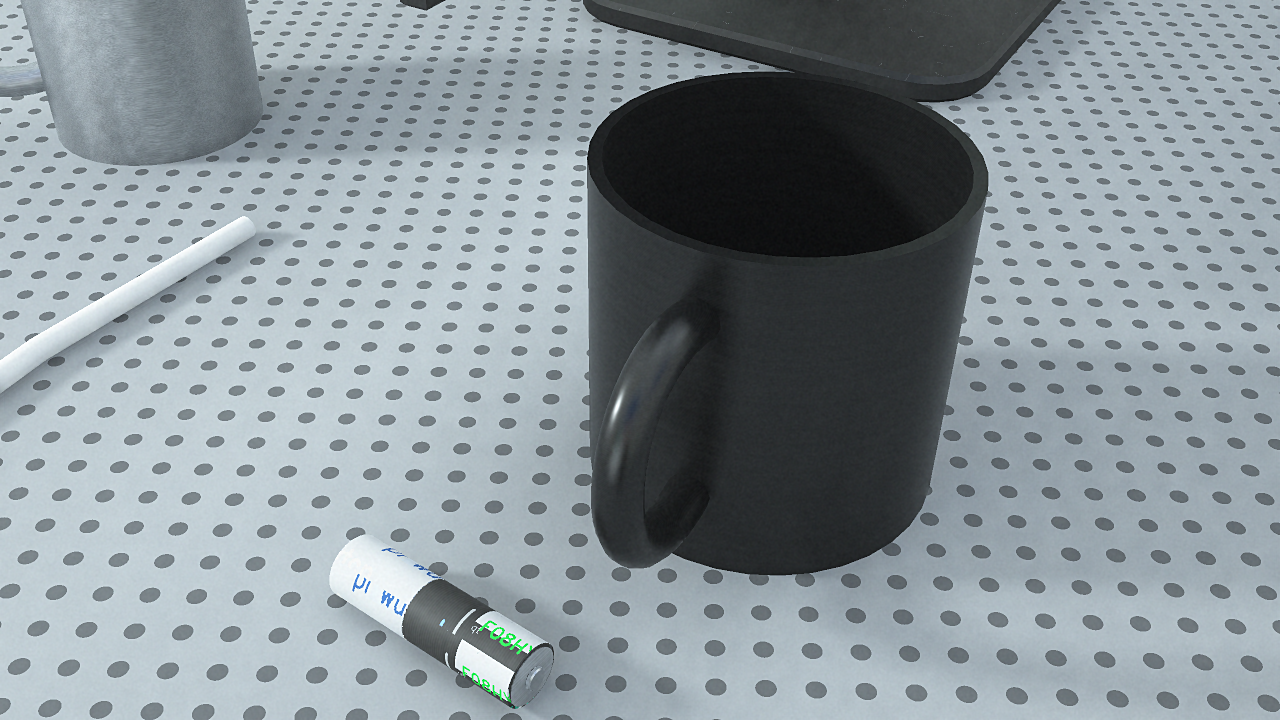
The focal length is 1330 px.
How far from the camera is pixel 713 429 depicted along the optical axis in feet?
0.893

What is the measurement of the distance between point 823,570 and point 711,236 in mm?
89

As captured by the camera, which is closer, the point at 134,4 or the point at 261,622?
the point at 261,622

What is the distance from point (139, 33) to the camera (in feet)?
1.343

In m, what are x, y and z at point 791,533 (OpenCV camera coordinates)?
(0.033, 0.037, 0.286)

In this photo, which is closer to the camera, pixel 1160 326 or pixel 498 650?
pixel 498 650

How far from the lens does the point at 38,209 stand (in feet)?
1.353

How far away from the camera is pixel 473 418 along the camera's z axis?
1.100 feet

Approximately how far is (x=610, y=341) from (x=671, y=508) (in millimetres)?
37

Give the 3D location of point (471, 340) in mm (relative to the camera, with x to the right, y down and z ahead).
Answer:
(-46, -5, 362)

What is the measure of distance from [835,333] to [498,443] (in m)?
0.106

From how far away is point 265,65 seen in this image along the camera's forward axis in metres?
0.497

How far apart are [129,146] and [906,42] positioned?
277 mm

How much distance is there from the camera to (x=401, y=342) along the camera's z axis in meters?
0.360

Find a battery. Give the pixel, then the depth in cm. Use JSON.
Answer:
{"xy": [442, 620], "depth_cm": 26.5}

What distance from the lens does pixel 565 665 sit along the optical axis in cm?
27.3

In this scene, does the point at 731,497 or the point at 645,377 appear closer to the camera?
the point at 645,377

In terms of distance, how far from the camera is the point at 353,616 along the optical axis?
28.3 cm
